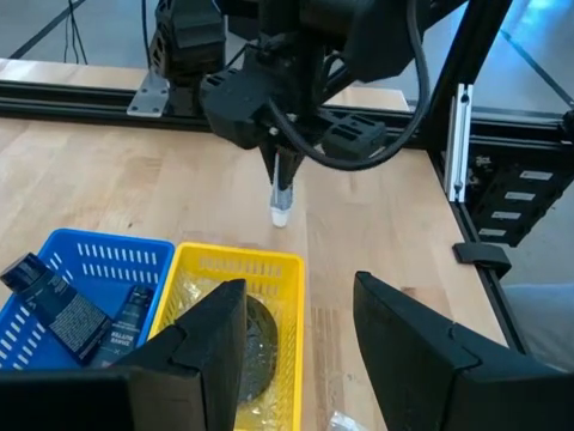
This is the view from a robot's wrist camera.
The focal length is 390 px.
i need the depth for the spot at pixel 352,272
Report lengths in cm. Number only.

41.2

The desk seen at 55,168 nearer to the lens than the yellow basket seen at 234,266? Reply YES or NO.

NO.

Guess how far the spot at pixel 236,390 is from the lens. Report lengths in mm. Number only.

87

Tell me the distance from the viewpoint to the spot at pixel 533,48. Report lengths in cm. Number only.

318.2

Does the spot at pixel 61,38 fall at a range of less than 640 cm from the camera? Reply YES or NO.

YES.

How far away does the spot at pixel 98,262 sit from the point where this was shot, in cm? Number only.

35.2

